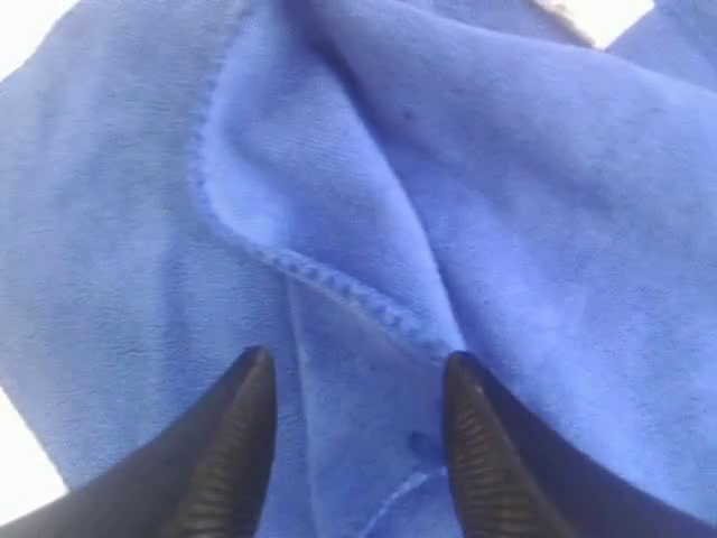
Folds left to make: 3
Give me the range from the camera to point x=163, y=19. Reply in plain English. The distance between the lens and point x=163, y=19 is 181 mm.
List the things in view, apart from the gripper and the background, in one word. Fabric
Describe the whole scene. A piece of soft blue cloth lies folded and rumpled on a white surface, with a raised stitched edge running across it. Two dark gripper fingers reach in from the bottom of the picture, spread apart.
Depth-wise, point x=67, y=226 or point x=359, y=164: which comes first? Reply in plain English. In the comparison between point x=67, y=226 and point x=359, y=164, the closer to the camera is point x=359, y=164.
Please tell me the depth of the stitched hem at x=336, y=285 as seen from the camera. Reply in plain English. The estimated depth of the stitched hem at x=336, y=285 from the camera is 144 mm.
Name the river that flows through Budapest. The Danube flows through Budapest.
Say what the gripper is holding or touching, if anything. The gripper's fingers are open over the blue cloth, and it isn't clear whether the right one is touching it.
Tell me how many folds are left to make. 3 folds
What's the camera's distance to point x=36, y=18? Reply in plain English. Seen from the camera, point x=36, y=18 lies at a depth of 195 mm.
